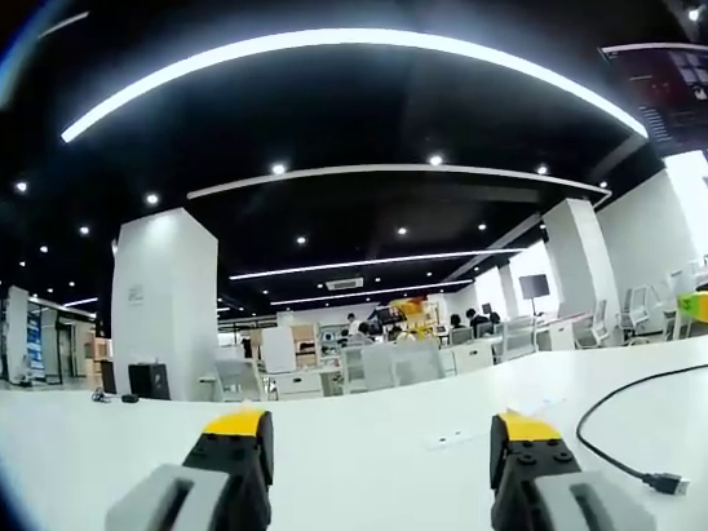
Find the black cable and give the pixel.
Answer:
(618,463)

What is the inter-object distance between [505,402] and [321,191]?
3.295m

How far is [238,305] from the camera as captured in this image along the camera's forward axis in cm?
535.6

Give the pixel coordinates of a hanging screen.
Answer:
[685,96]

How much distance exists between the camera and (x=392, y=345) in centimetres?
147.8

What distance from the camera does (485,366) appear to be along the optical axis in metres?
2.182

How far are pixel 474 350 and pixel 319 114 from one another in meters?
2.641

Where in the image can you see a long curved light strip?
(355, 38)

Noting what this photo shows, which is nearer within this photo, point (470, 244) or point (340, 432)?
point (340, 432)

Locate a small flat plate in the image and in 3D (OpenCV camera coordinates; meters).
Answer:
(454, 441), at (0.155, 0.278, 0.345)

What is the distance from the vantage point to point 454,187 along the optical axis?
3.502m

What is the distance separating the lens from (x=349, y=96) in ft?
6.939

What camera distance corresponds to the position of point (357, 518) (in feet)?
0.602

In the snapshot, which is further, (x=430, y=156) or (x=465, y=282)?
(x=465, y=282)

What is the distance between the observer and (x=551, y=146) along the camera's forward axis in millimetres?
2574

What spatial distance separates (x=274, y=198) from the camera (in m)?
3.405

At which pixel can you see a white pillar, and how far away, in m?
[164, 302], 2.228 m

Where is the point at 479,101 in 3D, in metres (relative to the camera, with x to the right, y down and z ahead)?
(1.189, -1.651, 2.121)

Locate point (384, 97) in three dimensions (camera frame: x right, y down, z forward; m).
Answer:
(0.244, -1.549, 2.149)

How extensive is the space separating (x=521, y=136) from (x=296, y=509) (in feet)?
11.699

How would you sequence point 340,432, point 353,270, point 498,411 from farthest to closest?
point 353,270
point 340,432
point 498,411

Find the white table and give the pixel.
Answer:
[98, 445]

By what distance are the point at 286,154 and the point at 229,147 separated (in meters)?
0.639
